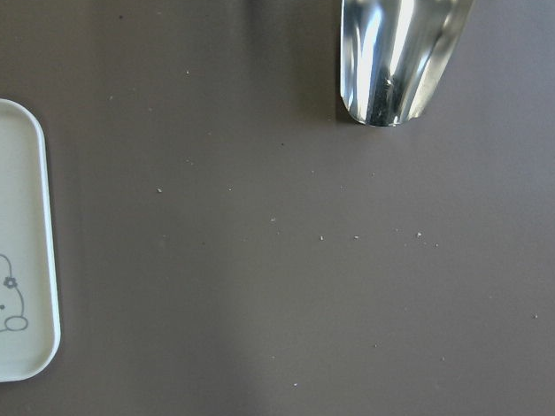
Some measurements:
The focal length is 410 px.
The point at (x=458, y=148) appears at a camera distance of 13.4 in.
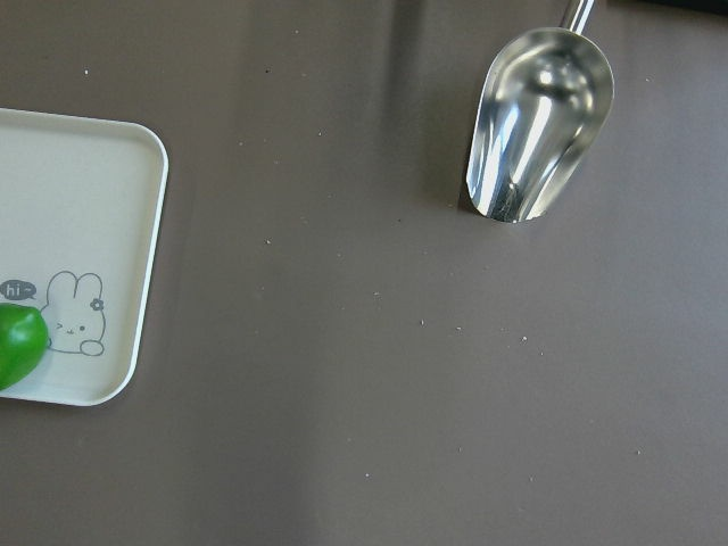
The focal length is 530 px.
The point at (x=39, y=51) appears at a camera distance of 17.2 in.
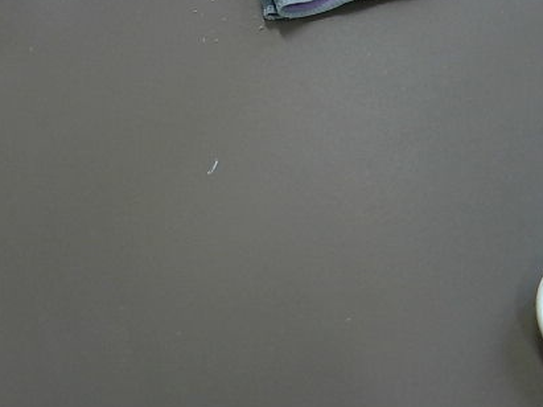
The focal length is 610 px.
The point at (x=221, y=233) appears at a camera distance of 14.1 in.
